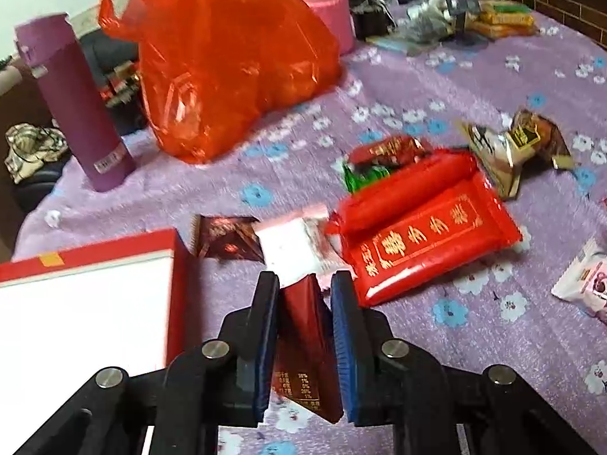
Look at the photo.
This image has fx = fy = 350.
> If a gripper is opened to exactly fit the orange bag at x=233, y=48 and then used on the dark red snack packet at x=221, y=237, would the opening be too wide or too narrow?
too wide
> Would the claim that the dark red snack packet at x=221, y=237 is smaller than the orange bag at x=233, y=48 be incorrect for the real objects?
no
